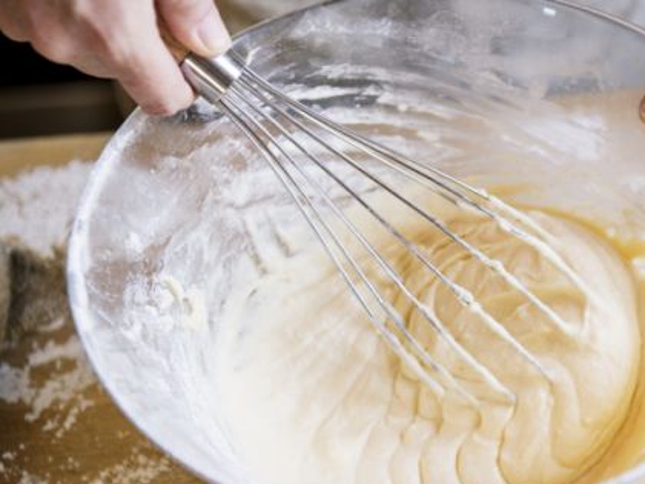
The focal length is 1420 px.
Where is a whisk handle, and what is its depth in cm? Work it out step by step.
Location: (205, 68)
Edges: (160, 34), (231, 86)
Size in the image = √((231 - 160)² + (86 - 34)²) = 88 px
True size ≈ 3.1 cm
Distance = focal length × true size / size in the image = 1420 × 3.1 / 88 = 50.0 cm
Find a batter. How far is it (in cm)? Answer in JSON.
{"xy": [441, 437], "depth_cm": 54.7}
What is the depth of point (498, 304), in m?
0.581
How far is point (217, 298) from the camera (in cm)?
58.7
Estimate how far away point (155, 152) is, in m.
0.544
